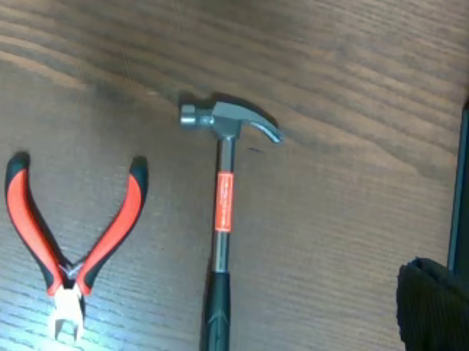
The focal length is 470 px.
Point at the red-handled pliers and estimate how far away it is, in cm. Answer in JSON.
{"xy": [68, 277], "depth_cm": 27.6}
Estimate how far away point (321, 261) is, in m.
0.30
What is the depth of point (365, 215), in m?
0.30
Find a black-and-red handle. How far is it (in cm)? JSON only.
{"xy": [129, 213], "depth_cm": 28.0}
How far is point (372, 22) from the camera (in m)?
0.33
